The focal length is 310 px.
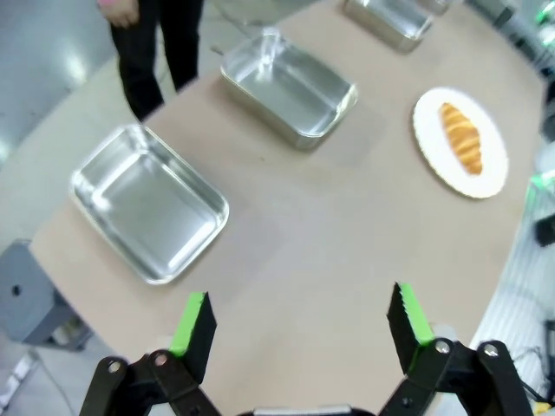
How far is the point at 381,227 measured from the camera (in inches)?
17.05

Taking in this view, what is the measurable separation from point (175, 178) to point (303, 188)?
17.3 centimetres

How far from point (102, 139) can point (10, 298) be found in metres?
0.932

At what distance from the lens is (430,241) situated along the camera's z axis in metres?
0.439

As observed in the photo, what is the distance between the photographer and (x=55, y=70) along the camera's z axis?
143.4 cm

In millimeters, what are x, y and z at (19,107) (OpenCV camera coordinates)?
(-1529, -626, 1333)

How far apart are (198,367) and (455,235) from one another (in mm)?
467

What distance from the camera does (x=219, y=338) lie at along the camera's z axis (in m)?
0.355

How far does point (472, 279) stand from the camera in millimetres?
432

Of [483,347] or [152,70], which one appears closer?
[483,347]

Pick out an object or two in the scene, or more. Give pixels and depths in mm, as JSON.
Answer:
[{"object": "pan", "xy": [149, 202], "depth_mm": 389}, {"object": "croissant", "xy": [461, 138], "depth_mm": 475}]

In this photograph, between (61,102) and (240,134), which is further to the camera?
(61,102)

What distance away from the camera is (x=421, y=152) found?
0.486 meters

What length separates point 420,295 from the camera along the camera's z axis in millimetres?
411

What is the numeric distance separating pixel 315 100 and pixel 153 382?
46.2 cm

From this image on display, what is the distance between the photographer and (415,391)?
0.071 m

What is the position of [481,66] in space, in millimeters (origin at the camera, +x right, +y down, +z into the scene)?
(510, -365, 607)

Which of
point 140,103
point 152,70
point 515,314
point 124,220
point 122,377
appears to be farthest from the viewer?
point 140,103
